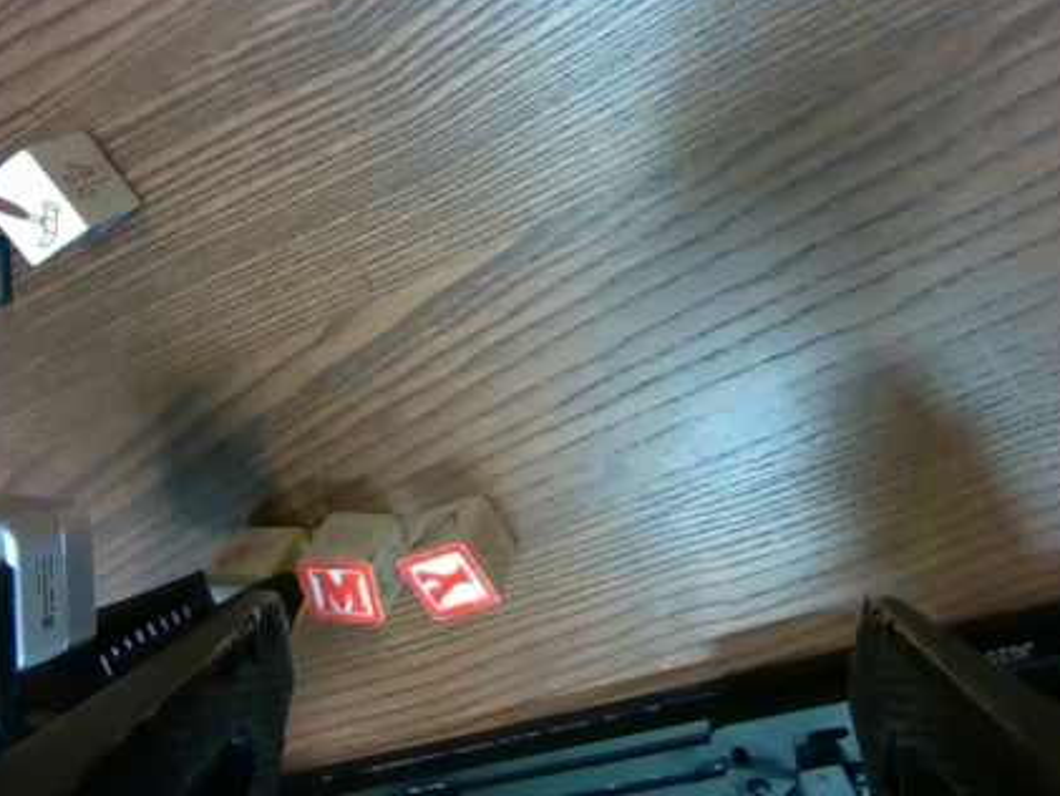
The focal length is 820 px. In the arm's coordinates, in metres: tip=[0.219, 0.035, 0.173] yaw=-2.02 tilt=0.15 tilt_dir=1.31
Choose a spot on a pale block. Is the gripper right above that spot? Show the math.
Pale block: at (459, 560)
Where the gripper would land: (653, 197)
Gap right in the image ~ -0.062 m
Gap up in the image ~ -0.130 m
Image right, in the arm's axes = (cos(yaw), sin(yaw)) = (cos(-2.02), sin(-2.02)) = (-0.434, -0.901)
Image up, in the arm's axes = (-sin(yaw), cos(yaw)) = (0.901, -0.434)
Move = gap right * image right + gap up * image up = -0.062 * (-0.434, -0.901) + (-0.130) * (0.901, -0.434) = (-0.090, 0.112) m
Target = tip + move = (0.219, 0.035) + (-0.090, 0.112) = (0.129, 0.147) m
Length of the move = sqrt((-0.090)**2 + 0.112**2) = 0.144 m
Lined up (within 0.02 m)? 0.144 >= 0.02, so no
